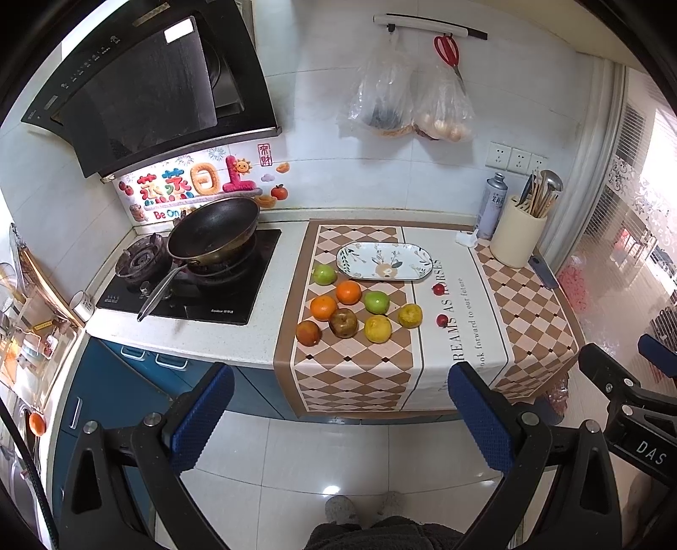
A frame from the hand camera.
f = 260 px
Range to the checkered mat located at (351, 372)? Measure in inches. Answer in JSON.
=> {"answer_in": 21.5}
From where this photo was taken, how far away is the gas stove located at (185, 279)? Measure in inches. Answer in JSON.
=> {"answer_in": 29.1}
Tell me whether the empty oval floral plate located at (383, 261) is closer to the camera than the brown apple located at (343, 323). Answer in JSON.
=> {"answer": false}
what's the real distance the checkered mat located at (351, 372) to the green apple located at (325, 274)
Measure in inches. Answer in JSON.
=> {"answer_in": 10.3}
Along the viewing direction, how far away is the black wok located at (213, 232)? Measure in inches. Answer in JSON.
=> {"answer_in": 30.9}
